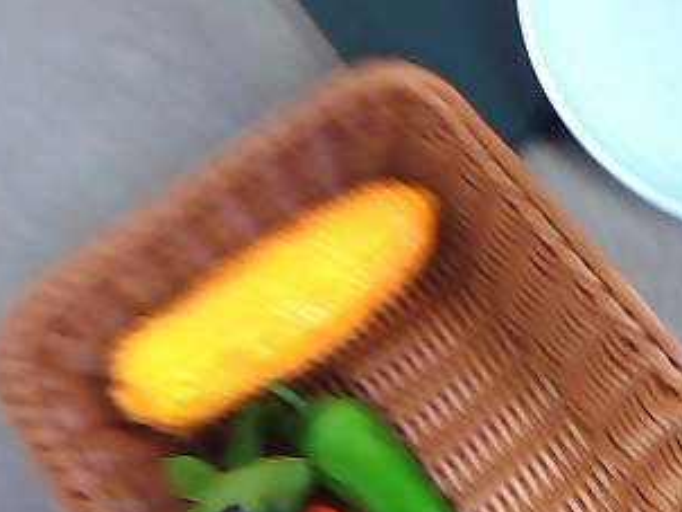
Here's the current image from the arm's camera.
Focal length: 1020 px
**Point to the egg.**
Not found.

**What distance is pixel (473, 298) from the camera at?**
415 mm.

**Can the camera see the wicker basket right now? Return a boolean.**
True

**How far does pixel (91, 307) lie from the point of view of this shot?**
398 mm.

